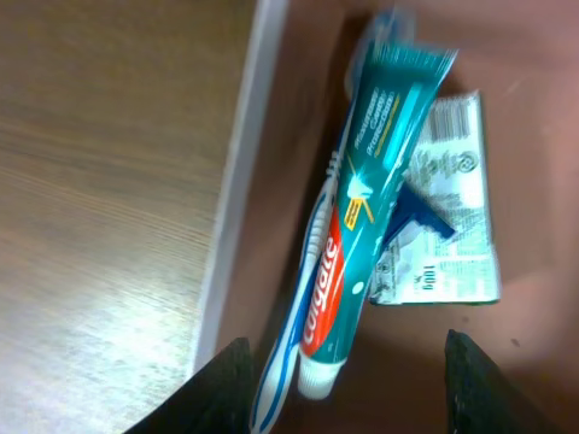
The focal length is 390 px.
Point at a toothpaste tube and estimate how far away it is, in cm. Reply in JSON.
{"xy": [404, 68], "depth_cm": 12.6}
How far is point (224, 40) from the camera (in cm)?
21.6
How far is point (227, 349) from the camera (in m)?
0.08
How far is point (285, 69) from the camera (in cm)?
12.7
